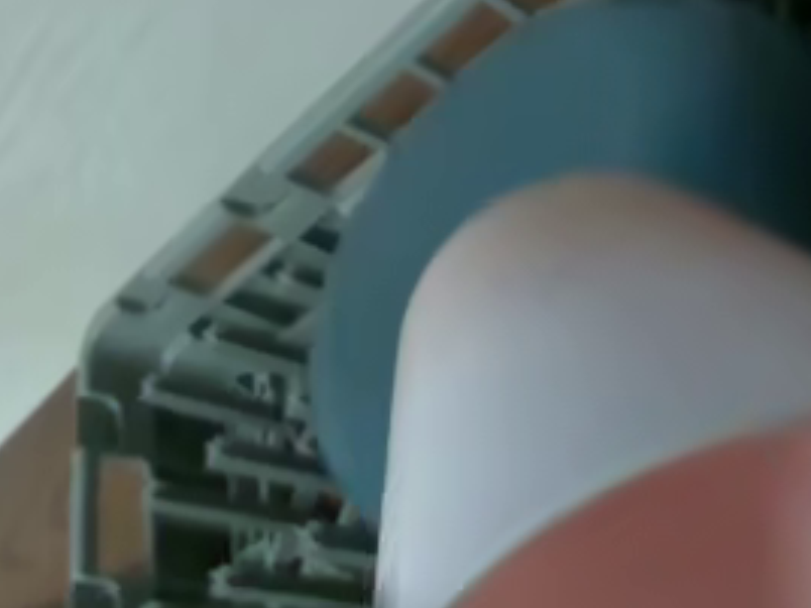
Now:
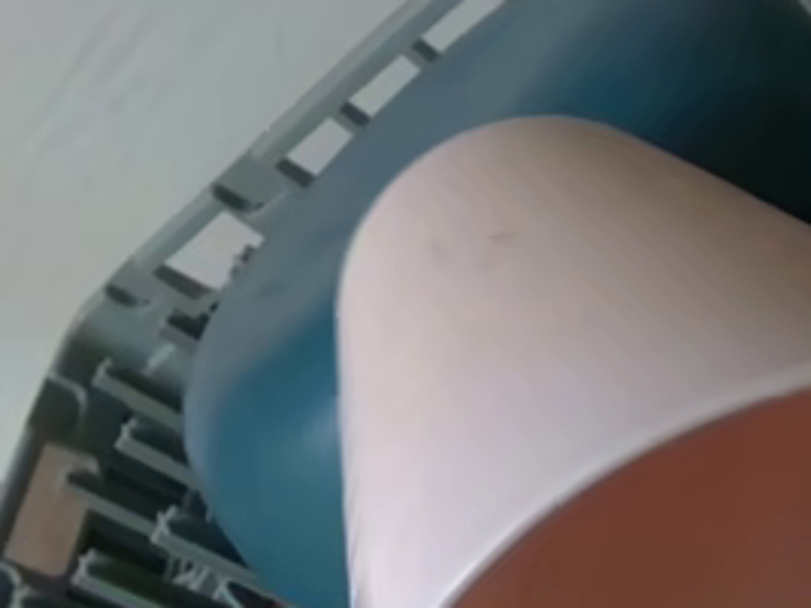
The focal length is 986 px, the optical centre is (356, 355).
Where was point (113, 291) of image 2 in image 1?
[124, 302]
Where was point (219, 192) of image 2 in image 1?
[227, 203]
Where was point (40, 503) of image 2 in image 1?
[112, 514]
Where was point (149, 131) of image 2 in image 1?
[101, 127]
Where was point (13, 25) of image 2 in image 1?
out of view
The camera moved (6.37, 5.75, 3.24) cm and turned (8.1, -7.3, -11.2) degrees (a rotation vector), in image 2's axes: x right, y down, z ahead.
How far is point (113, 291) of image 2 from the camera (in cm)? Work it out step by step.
Same point in image 1: (124, 302)
Lens distortion: small
Without the rotation = (124, 302) rotated by (-8.1, 7.3, 11.2) degrees = (254, 410)
Shift in x = 254 − 113 = 141 px
Pixels from centre = 254 − 356 = -102 px
Depth = (focal length × move right − pixels from centre × move ahead) ÷ shift = (986 × 6.37 − (-102) × 3.24) ÷ 141 = (6280.82 − (-330.48)) ÷ 141 = 6611.3 ÷ 141 = 46.9 cm
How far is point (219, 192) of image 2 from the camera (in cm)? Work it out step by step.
Same point in image 1: (227, 203)
Lens distortion: small
Without the rotation = (227, 203) rotated by (-8.1, 7.3, 11.2) degrees = (371, 334)
Shift in x = 371 − 219 = 152 px
Pixels from centre = 371 − 356 = 15 px
Depth = (focal length × move right − pixels from centre × move ahead) ÷ shift = (986 × 6.37 − 15 × 3.24) ÷ 152 = (6280.82 − 48.6) ÷ 152 = 6232.22 ÷ 152 = 41.0 cm
